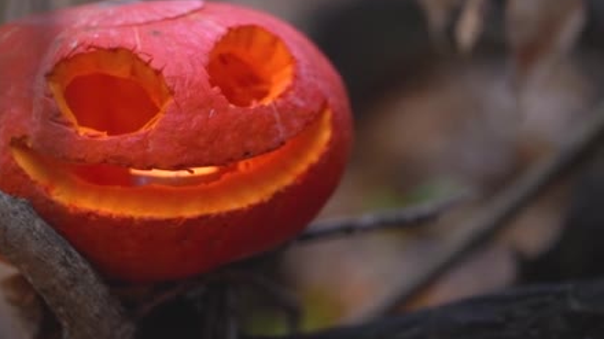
Estimate how far pixel (276, 63) lies from the thin twig at (382, 218) in the physical scene. Tell me briefly.
Answer:
Roughly 16.3cm.
Please tell me the depth of the pumpkin eye hole at (109, 92) as seen from the camera. Tell me briefly.
Answer:
Approximately 66.8cm.
Tell me the distance between the camera and pixel (276, 63). Tell me briefly.
Answer:
Estimated at 65.8cm.
How far is the pumpkin eye hole at (109, 92) to pixel (129, 44)? Tell me briefly.
Answer:
About 6.0cm.
Which is nearer to us in this shot, the orange pumpkin at (159, 129) or the thin twig at (382, 218)? Answer in a sentence.
Answer:
It looks like the orange pumpkin is nearer.
Compute the depth of pixel (32, 309) in camera coordinates. Tell me briefly.
Answer:
67.9cm from the camera.
What's the depth of pixel (294, 48) in this frame? Answer in a sentence.
Answer:
It's about 64.9cm away.
